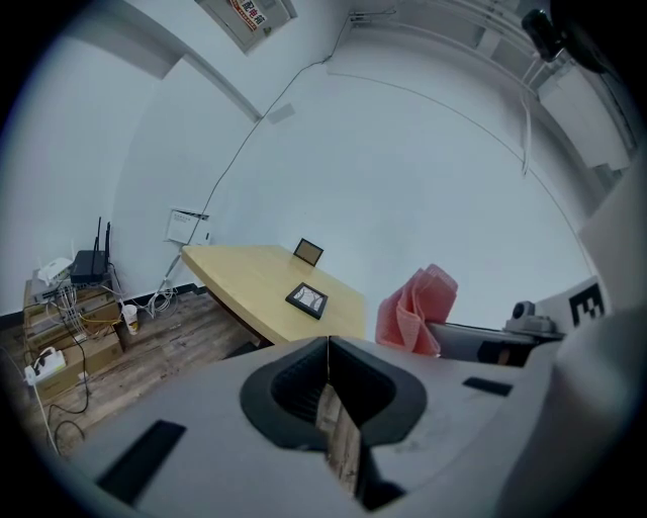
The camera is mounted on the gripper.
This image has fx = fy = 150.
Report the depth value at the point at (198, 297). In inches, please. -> Approximately 40.5in.
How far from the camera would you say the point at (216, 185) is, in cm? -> I'd estimate 86.8cm.
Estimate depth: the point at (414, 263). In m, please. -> 0.760m, roughly.
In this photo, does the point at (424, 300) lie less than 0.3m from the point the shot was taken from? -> Yes
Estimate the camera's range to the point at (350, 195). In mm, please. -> 813mm or so.
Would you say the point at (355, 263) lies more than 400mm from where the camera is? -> Yes
